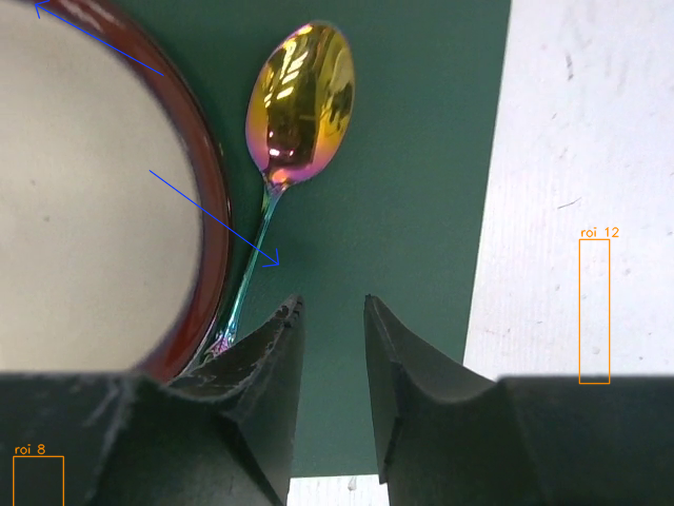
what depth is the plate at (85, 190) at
171 millimetres.
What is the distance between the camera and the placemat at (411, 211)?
I'd say 202 millimetres.
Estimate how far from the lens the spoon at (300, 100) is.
153 millimetres, roughly.
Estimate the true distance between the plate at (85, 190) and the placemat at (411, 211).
Roughly 146 millimetres in a straight line.
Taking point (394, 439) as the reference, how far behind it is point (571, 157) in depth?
About 132 millimetres.
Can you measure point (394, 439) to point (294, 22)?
That's roughly 172 millimetres.
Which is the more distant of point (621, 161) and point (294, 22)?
Point (621, 161) is the farther one.
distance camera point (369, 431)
Maybe 226 millimetres.
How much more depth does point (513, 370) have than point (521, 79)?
About 34 millimetres.
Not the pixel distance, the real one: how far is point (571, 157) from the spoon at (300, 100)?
Straight line: 145 millimetres.
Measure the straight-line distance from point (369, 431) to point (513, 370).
Close to 88 millimetres.
